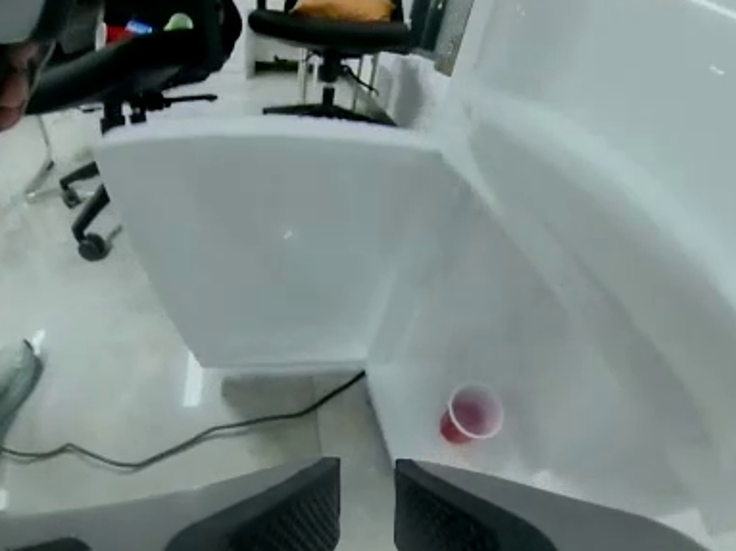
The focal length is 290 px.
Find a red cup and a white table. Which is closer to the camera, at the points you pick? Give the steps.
Red cup: at (467, 417), depth ≈ 38.0 cm
White table: at (285, 237), depth ≈ 26.3 cm
Comparison: 26.3 < 38.0
Closer to the camera: white table
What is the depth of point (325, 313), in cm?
37.1
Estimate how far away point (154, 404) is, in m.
0.409
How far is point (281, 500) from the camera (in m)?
0.074
